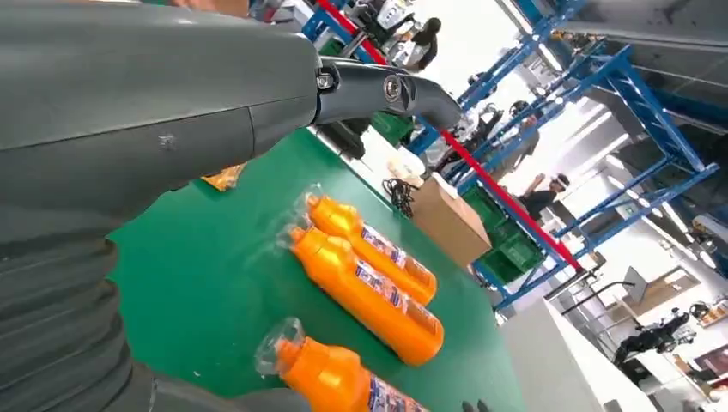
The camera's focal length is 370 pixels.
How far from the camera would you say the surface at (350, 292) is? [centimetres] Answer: around 46.7 cm
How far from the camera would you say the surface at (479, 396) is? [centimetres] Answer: around 60.9 cm
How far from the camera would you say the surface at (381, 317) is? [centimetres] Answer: around 47.5 cm
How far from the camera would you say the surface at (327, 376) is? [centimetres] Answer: around 33.1 cm
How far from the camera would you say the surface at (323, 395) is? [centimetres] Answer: around 32.4 cm
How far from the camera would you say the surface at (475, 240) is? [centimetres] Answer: around 95.9 cm
